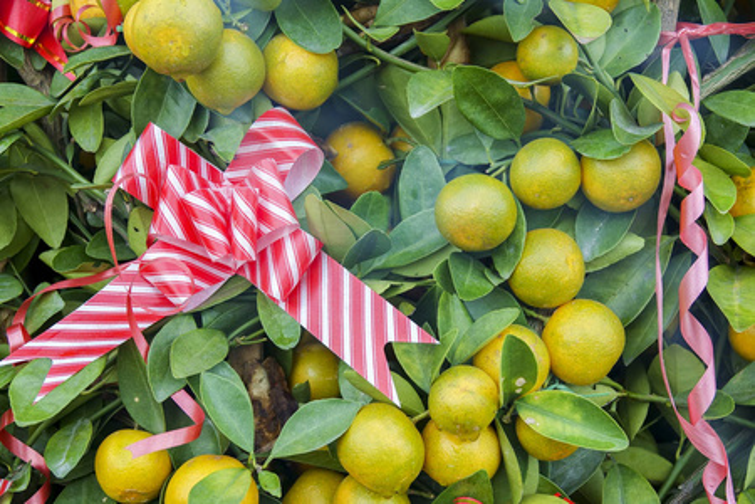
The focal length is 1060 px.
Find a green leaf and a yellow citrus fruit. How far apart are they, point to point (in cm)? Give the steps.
Green leaf: at (571, 420), depth ≈ 44.4 cm
Yellow citrus fruit: at (381, 449), depth ≈ 44.0 cm
Difference across the image ≈ 8.0 cm
Depth difference = 44.4 - 44.0 = 0.4 cm
Distance = √(difference across the image² + depth difference²) = √(8.0² + 0.4²) = 8.0 cm
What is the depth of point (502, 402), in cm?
45.0
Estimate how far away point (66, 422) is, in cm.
51.3
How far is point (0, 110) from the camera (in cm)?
50.8
